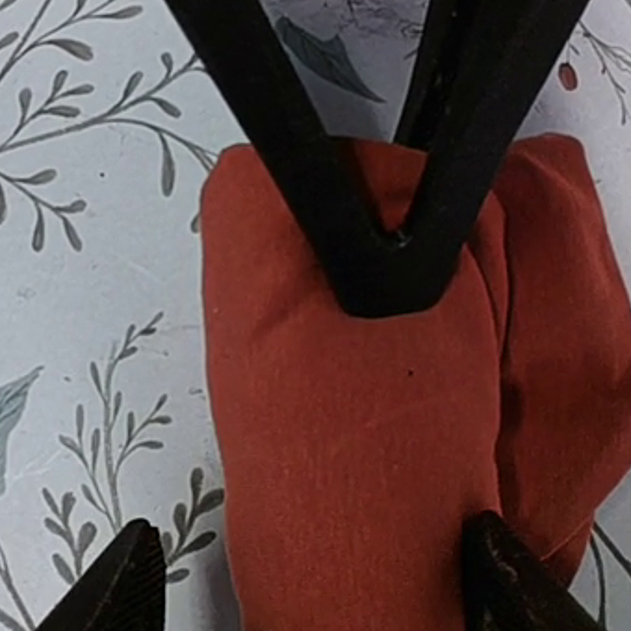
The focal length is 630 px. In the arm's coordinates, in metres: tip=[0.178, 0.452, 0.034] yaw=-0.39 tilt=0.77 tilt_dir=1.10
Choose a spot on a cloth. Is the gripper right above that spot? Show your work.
Cloth: pixel (366, 433)
Spot straight below the gripper: (310, 547)
Error right in the image ≈ 0.007 m
Error up in the image ≈ 0.019 m
Image right, in the arm's axes = (cos(yaw), sin(yaw)) = (cos(-0.39), sin(-0.39)) = (0.925, -0.380)
Image up, in the arm's axes = (-sin(yaw), cos(yaw)) = (0.380, 0.925)
Move = error right · image right + error up · image up = 0.007 · (0.925, -0.380) + 0.019 · (0.380, 0.925) = (0.014, 0.015) m
Goal = tip + move = (0.178, 0.452) + (0.014, 0.015) = (0.192, 0.467) m
Length of the move = √(0.014² + 0.015²) = 0.021 m
Lined up (within 0.02 m)? 0.021 ≥ 0.02, so no
